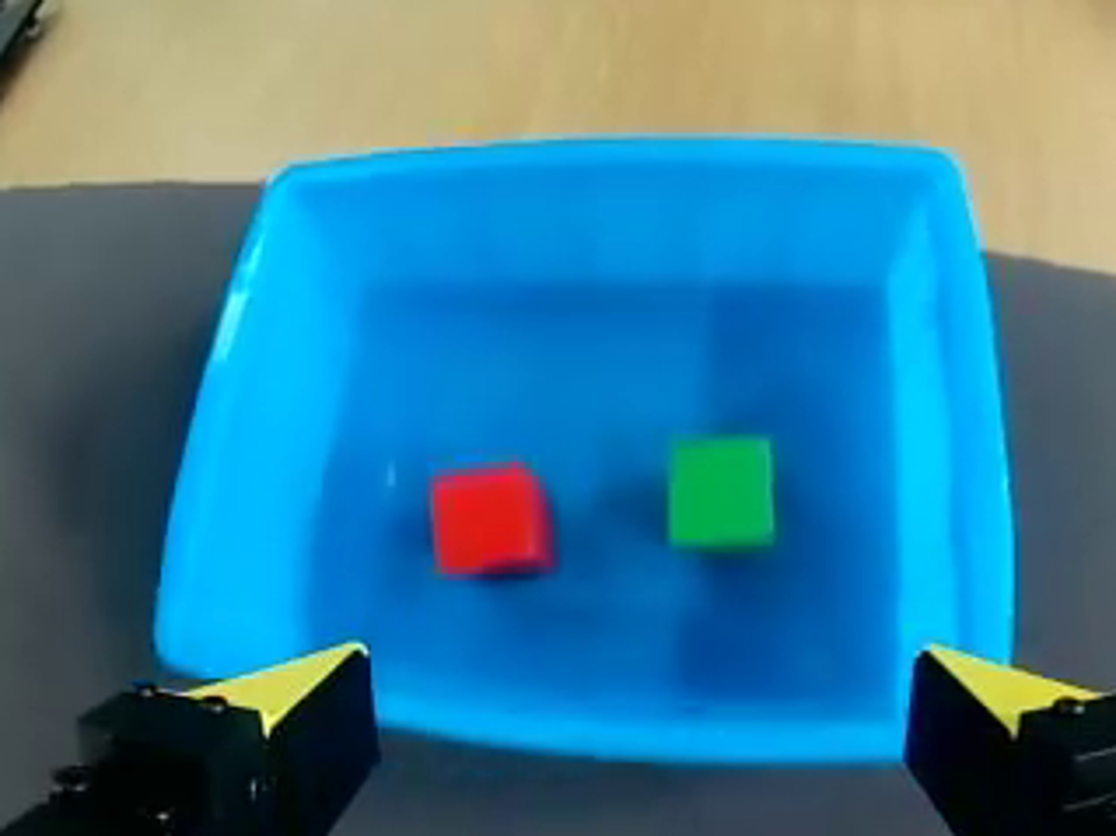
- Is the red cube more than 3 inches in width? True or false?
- False
